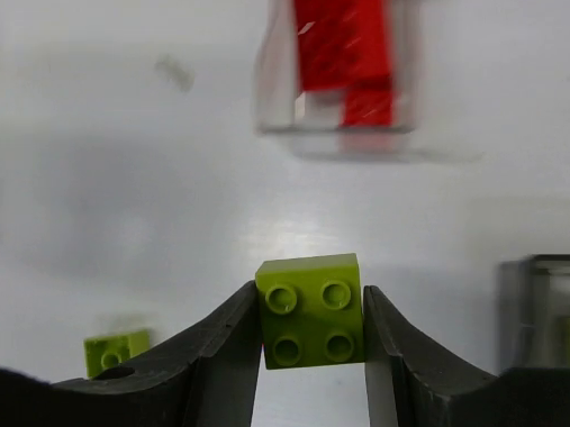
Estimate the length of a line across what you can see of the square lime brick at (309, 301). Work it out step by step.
Actual span ~ 3.4 cm
Edges: (305, 257), (315, 365)
Span in pixels = sqrt((315 - 305)**2 + (365 - 257)**2) = 108 px
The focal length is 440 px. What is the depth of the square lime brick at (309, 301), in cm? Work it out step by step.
Distance from the camera = focal length * actual span / span in pixels = 440 * 3.4 / 108 = 13.9 cm
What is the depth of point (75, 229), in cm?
29.6
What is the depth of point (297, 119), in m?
0.282
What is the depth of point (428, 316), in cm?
26.7
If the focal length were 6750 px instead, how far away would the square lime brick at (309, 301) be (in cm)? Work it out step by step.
Distance from the camera = focal length * actual span / span in pixels = 6750 * 3.4 / 108 = 212.5 cm
